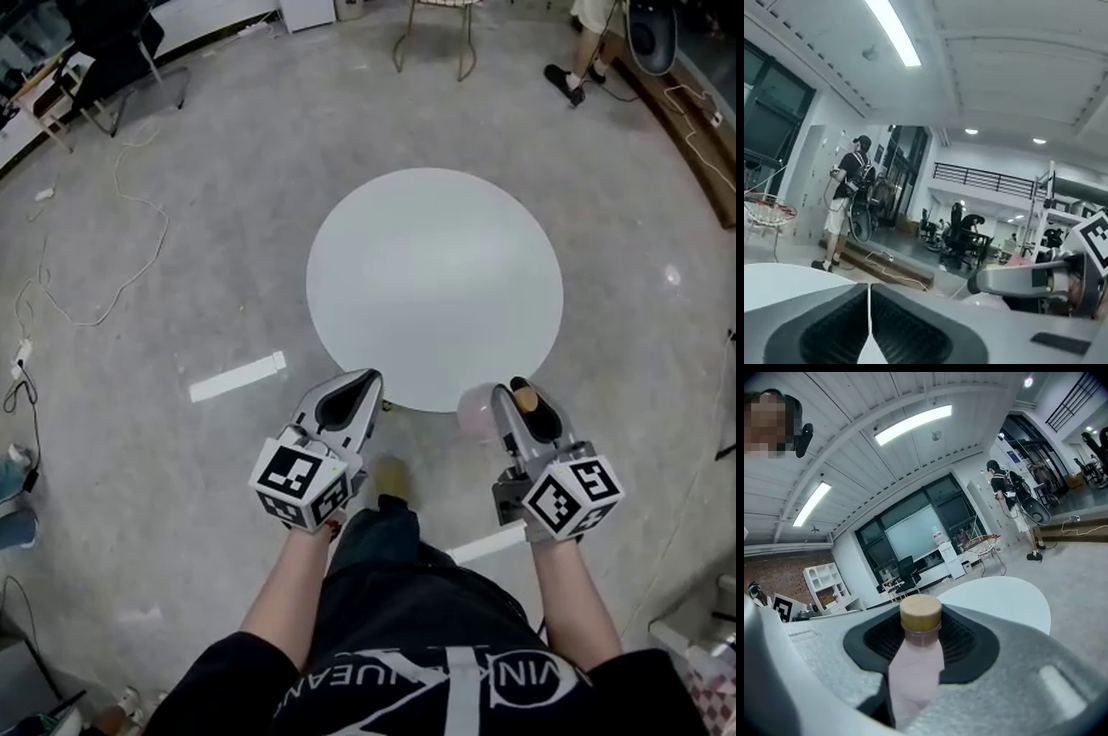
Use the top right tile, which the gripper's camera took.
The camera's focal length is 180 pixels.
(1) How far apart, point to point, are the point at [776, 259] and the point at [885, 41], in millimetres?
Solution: Approx. 2946 mm.
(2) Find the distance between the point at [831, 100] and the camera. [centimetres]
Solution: Approx. 275.5 cm.
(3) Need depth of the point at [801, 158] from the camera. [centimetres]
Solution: Approx. 225.1 cm.
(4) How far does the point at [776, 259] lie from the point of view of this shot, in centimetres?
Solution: Approx. 141.7 cm.
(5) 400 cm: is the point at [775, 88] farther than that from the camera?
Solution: Nope.
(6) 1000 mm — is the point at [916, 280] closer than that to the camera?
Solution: Nope.
